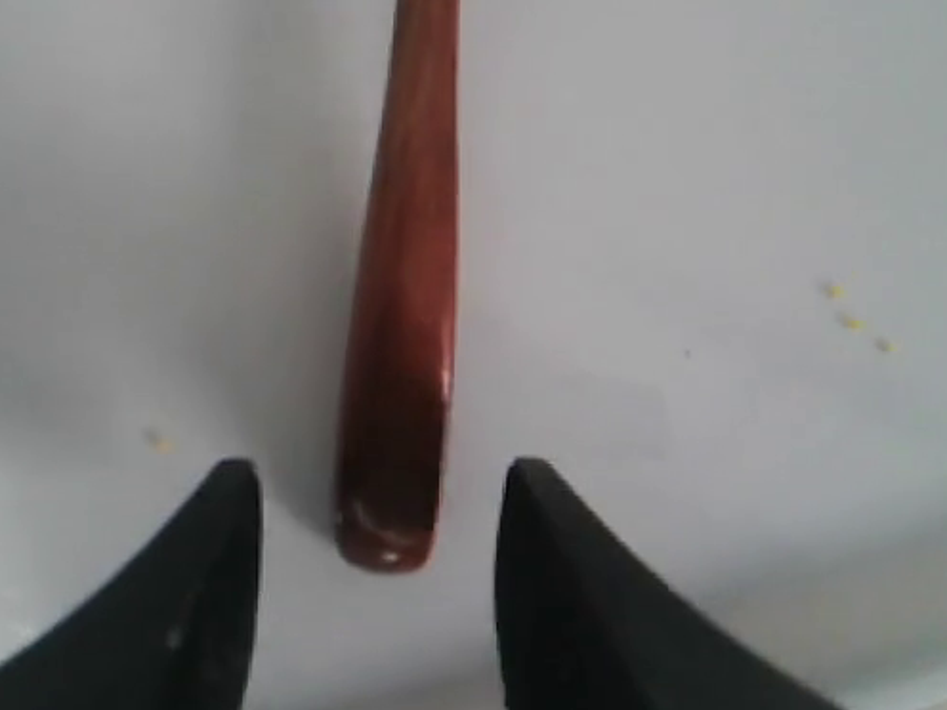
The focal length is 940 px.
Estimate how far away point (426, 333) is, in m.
0.12
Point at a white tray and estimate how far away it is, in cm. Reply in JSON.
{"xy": [737, 146], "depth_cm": 13.7}
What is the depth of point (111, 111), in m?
0.13
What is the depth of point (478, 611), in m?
0.14
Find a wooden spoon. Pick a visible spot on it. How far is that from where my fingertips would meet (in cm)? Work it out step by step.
Where the fingertips would meet: at (384, 526), depth ≈ 12.0 cm
Wooden spoon: at (411, 298), depth ≈ 12.1 cm
Ahead = object depth - fingertip depth = 12.1 - 12.0 = 0.1 cm
Right of the fingertips ≈ 0.3 cm
Down from the fingertips ≈ -2.9 cm
Straight-line distance = sqrt(ahead^2 + right^2 + down^2) = sqrt(0.1^2 + 0.3^2 + (-2.9)^2) = 2.9 cm
